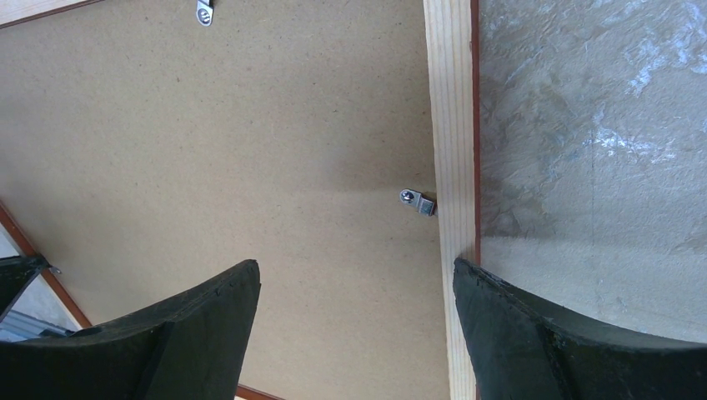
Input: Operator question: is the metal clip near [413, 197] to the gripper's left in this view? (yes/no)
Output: No
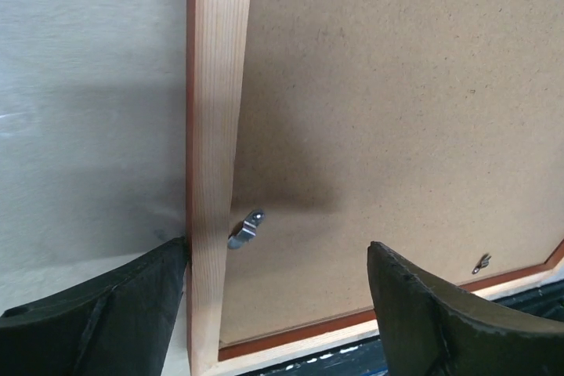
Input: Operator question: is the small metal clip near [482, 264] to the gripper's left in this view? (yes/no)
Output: No
